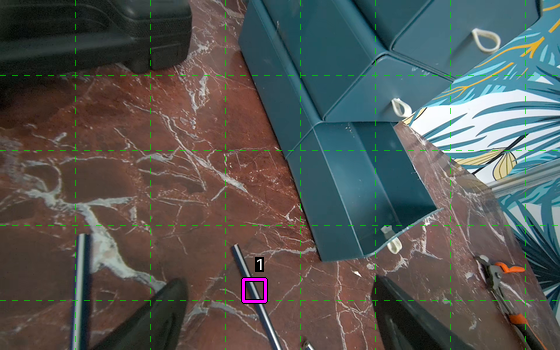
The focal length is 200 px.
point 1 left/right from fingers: 0.9 inches left.
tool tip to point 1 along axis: 1.8 inches.
